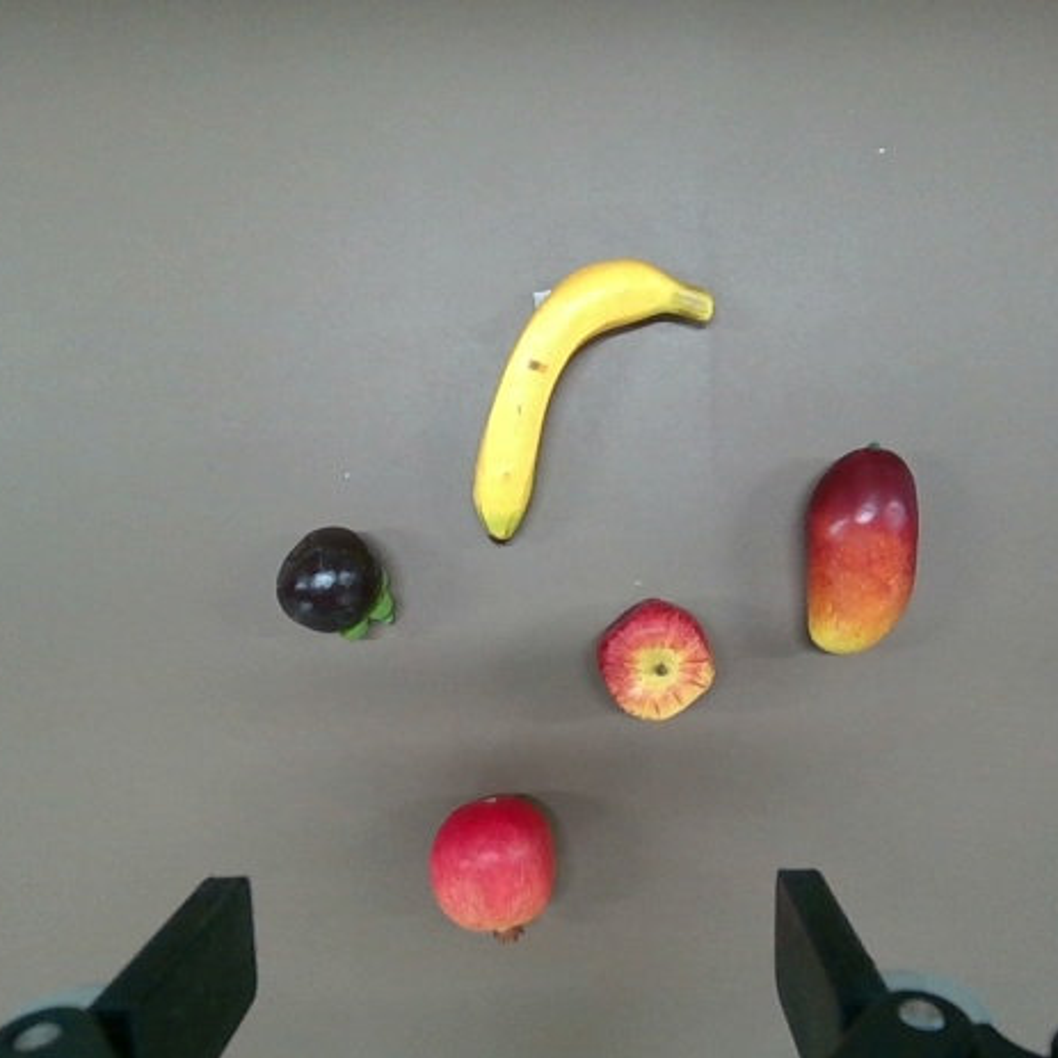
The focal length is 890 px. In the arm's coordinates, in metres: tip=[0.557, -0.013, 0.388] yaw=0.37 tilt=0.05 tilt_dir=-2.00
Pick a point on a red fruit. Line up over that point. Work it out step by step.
Red fruit: at (656, 668)
Going straight down, the gripper lands at: (580, 582)
Offset right in the image ~ 0.044 m
Offset up in the image ~ -0.039 m
Image right, in the arm's axes = (cos(yaw), sin(yaw)) = (cos(0.37), sin(0.37)) = (0.932, 0.362)
Image up, in the arm's axes = (-sin(yaw), cos(yaw)) = (-0.362, 0.932)
Move = offset right * image right + offset up * image up = 0.044 * (0.932, 0.362) + (-0.039) * (-0.362, 0.932) = (0.055, -0.020) m
Goal = tip + move = (0.557, -0.013) + (0.055, -0.020) = (0.612, -0.033) m
Length of the move = sqrt(0.055**2 + (-0.020)**2) = 0.059 m
Lined up before moving (within 0.02 m)? 0.059 >= 0.02, so no
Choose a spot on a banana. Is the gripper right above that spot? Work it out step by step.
Banana: at (611, 295)
Going straight down, the gripper lands at: (580, 582)
Offset right in the image ~ 0.021 m
Offset up in the image ~ 0.169 m
Image right, in the arm's axes = (cos(yaw), sin(yaw)) = (cos(0.37), sin(0.37)) = (0.932, 0.362)
Image up, in the arm's axes = (-sin(yaw), cos(yaw)) = (-0.362, 0.932)
Move = offset right * image right + offset up * image up = 0.021 * (0.932, 0.362) + 0.169 * (-0.362, 0.932) = (-0.042, 0.165) m
Goal = tip + move = (0.557, -0.013) + (-0.042, 0.165) = (0.515, 0.152) m
Length of the move = sqrt((-0.042)**2 + 0.165**2) = 0.170 m
Lined up (within 0.02 m)? 0.170 >= 0.02, so no
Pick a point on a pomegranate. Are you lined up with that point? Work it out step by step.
Pomegranate: at (494, 844)
Going straight down, the gripper lands at: (580, 582)
Offset right in the image ~ -0.052 m
Offset up in the image ~ -0.144 m
Image right, in the arm's axes = (cos(yaw), sin(yaw)) = (cos(0.37), sin(0.37)) = (0.932, 0.362)
Image up, in the arm's axes = (-sin(yaw), cos(yaw)) = (-0.362, 0.932)
Move = offset right * image right + offset up * image up = -0.052 * (0.932, 0.362) + (-0.144) * (-0.362, 0.932) = (0.004, -0.153) m
Goal = tip + move = (0.557, -0.013) + (0.004, -0.153) = (0.561, -0.166) m
Length of the move = sqrt(0.004**2 + (-0.153)**2) = 0.153 m
Lined up (within 0.02 m)? 0.153 >= 0.02, so no
